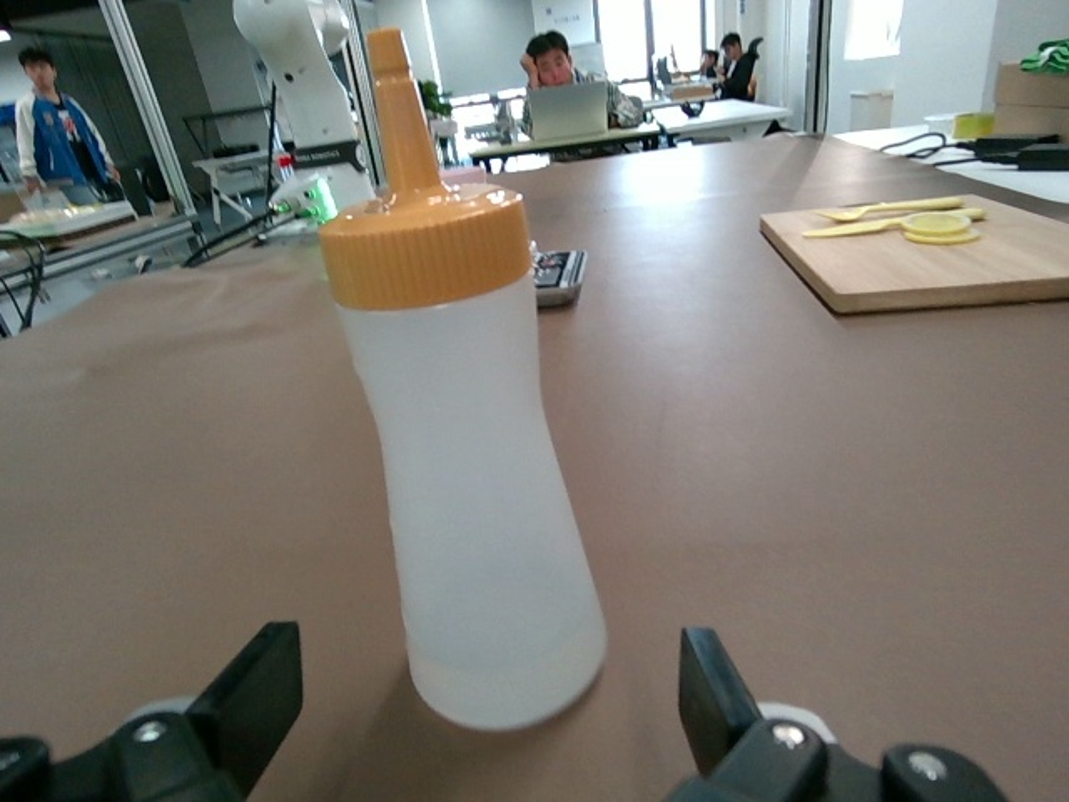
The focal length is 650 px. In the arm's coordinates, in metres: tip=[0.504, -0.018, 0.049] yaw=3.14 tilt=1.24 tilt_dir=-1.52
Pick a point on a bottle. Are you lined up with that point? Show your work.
Bottle: at (476, 502)
Going straight down, the gripper lands at: (530, 783)
Offset right in the picture ≈ -0.002 m
Offset up in the picture ≈ 0.027 m
Picture right, in the arm's axes = (cos(yaw), sin(yaw)) = (cos(3.14), sin(3.14)) = (-1.000, 0.002)
Picture up, in the arm's axes = (-sin(yaw), cos(yaw)) = (-0.002, -1.000)
Move = offset right × picture right + offset up × picture up = -0.002 × (-1.000, 0.002) + 0.027 × (-0.002, -1.000) = (0.002, -0.027) m
New position = tip + move = (0.504, -0.018) + (0.002, -0.027) = (0.506, -0.045) m
Distance to move = √(0.002² + (-0.027)²) = 0.027 m
Lined up (within 0.02 m)? 0.027 ≥ 0.02, so no
